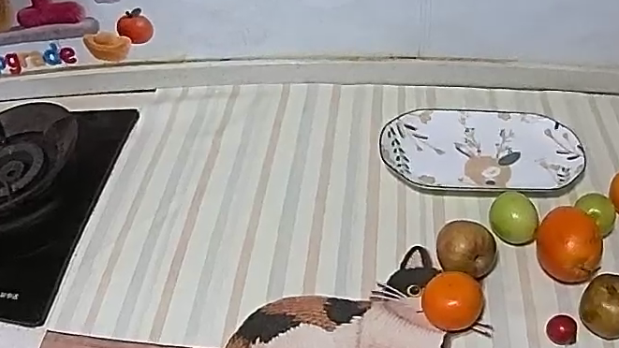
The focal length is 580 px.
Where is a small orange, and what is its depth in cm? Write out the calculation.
Position in the image: (452, 300)
Edges: (420, 301), (483, 301)
Apparent size = 483 - 420 = 63 px
Physical size ≈ 6.3 cm
Depth = focal length × physical size / apparent size = 580 × 6.3 / 63 = 58.0 cm
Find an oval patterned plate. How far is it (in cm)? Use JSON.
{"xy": [432, 148], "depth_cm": 76.3}
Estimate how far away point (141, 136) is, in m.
0.814
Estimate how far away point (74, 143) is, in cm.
75.0
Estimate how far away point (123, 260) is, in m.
0.653
